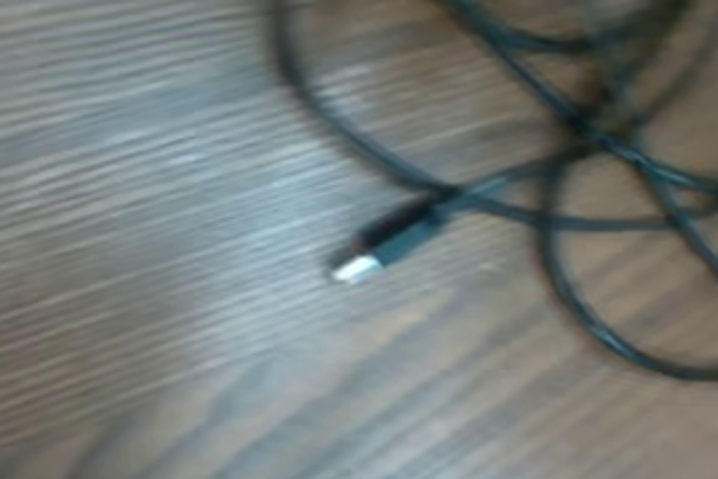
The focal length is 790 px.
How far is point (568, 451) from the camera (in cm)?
27.2
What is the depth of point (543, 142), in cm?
28.0
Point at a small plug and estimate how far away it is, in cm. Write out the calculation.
Location: (407, 229)
Edges: (329, 275), (447, 207)
Apparent span = sqrt((447 - 329)^2 + (275 - 207)^2) = 136 px
Real span ≈ 4.6 cm
Distance from the camera = focal length * real span / apparent span = 790 * 4.6 / 136 = 26.7 cm
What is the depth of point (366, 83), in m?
0.267
